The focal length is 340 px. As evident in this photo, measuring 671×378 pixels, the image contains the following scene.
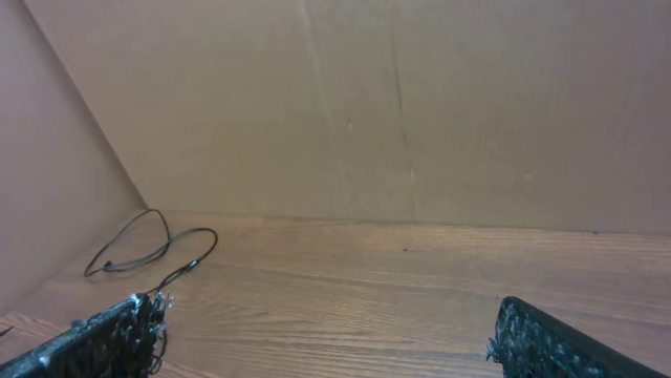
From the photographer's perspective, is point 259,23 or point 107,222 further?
point 107,222

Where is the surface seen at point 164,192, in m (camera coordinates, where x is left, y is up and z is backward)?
(0.481, -0.016, -0.969)

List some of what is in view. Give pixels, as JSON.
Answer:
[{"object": "cable", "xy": [137, 247]}]

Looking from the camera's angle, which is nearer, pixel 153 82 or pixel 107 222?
pixel 153 82

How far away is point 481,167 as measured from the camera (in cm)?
57.4

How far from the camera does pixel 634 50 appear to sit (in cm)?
41.3

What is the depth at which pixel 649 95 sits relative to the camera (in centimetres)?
43.3

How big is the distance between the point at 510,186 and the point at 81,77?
98.7 cm

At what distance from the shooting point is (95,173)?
94.9 cm

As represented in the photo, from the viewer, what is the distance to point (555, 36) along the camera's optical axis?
0.434 m

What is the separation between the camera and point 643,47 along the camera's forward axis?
1.340 ft

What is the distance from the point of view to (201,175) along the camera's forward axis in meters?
0.862

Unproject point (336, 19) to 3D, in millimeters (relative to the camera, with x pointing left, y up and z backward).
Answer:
(-5, 260, -526)

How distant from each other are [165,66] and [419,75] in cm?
52.3

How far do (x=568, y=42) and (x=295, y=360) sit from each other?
22.69 inches

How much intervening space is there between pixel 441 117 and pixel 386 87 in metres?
0.102

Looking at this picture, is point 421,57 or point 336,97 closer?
point 421,57

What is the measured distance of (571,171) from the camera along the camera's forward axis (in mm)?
523
